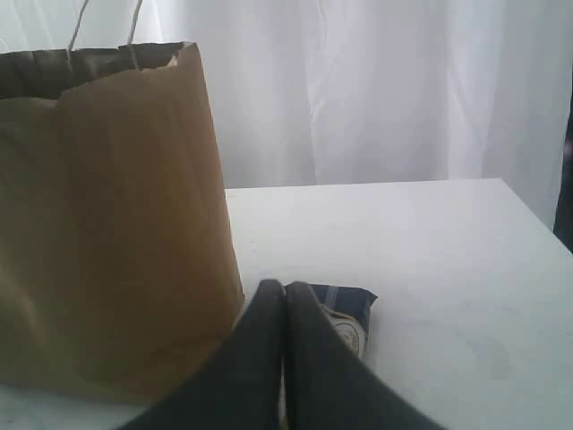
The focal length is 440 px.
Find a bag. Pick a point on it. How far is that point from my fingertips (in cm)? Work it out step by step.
Where the fingertips would meet: at (284, 313), depth: about 12.0 cm
Bag: at (122, 295), depth: about 30.0 cm
Forward = object depth - fingertip depth = 30.0 - 12.0 = 18.0 cm
Right of the fingertips: about -11.0 cm
Down from the fingertips: about 3.5 cm
Distance = sqrt(forward^2 + right^2 + down^2) = sqrt(18.0^2 + (-11.0)^2 + 3.5^2) = 21.4 cm
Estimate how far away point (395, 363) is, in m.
0.383
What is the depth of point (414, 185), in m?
0.723
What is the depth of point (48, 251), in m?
0.272
